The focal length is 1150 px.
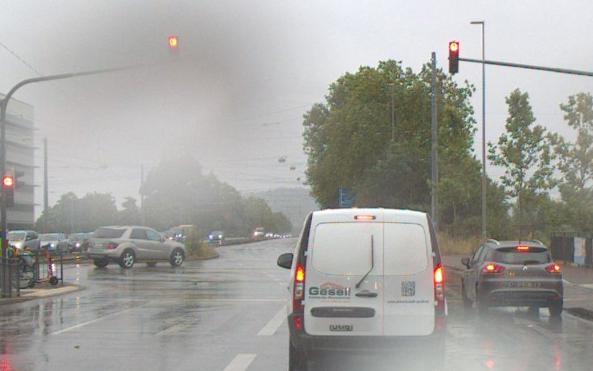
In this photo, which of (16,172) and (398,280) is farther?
(16,172)

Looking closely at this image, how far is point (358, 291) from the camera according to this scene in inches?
481

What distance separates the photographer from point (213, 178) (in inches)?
481

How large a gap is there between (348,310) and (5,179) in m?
21.9

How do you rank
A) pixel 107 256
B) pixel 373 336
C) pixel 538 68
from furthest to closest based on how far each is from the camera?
pixel 107 256, pixel 538 68, pixel 373 336

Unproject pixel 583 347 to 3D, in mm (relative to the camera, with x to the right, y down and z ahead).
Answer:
(7946, 4272, 31378)

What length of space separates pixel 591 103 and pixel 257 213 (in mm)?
38560

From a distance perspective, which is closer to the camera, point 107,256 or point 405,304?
point 405,304

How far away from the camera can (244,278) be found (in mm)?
12222

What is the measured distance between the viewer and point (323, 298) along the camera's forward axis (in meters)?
12.2

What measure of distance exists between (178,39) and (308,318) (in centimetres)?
2081

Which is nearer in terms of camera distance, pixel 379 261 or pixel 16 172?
pixel 379 261

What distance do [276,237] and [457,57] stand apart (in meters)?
20.3

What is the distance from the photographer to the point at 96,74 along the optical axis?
32395mm

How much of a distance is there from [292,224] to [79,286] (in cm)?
2375

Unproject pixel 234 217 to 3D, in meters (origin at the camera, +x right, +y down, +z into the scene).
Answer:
(-0.65, 0.32, 12.31)

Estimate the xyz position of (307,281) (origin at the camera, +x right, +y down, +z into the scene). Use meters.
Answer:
(0.12, 0.97, 12.24)

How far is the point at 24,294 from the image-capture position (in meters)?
30.4

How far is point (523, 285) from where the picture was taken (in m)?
22.5

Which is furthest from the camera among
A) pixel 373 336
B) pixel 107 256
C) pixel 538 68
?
pixel 107 256

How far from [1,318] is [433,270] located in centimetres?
1781

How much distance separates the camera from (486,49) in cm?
3208

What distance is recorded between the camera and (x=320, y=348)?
12.2 meters
